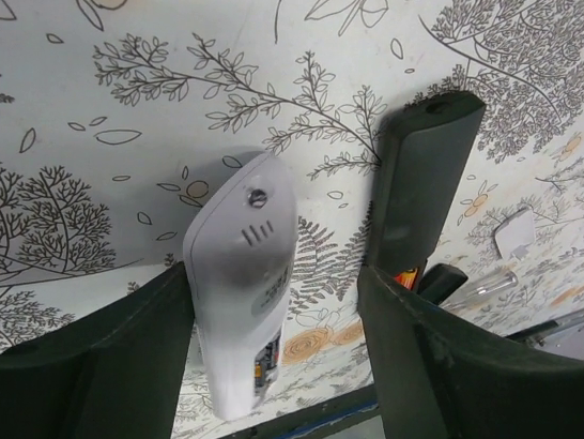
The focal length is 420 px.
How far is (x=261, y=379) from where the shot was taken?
0.191 metres

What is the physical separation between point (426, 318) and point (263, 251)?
0.205ft

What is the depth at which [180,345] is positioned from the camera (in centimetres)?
12.4

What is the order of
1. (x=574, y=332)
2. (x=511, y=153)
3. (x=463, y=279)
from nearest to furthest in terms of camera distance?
(x=511, y=153)
(x=463, y=279)
(x=574, y=332)

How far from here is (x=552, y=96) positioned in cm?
18.9

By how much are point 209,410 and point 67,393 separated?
23.0 centimetres

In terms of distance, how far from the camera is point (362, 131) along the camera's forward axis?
150 mm

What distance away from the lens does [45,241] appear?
122mm

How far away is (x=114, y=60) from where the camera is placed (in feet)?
0.314

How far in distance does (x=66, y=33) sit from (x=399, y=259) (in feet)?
0.543

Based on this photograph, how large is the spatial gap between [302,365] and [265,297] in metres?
0.149

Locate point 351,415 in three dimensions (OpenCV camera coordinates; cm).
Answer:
(6.4, 21.1, 44.9)

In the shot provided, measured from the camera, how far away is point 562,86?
0.614 ft

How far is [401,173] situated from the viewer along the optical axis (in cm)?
15.6

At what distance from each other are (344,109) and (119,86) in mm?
71

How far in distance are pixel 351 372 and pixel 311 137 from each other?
0.256m

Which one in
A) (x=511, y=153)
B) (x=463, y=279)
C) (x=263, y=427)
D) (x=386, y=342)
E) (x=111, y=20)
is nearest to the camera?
(x=111, y=20)

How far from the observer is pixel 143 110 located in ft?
0.352

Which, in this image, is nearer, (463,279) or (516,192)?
(516,192)

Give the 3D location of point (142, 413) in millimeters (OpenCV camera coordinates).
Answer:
(-33, 43, 92)

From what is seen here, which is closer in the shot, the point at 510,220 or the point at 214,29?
the point at 214,29

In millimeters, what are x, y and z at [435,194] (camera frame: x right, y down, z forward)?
(60, -10, 175)

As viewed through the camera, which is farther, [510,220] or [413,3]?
[510,220]
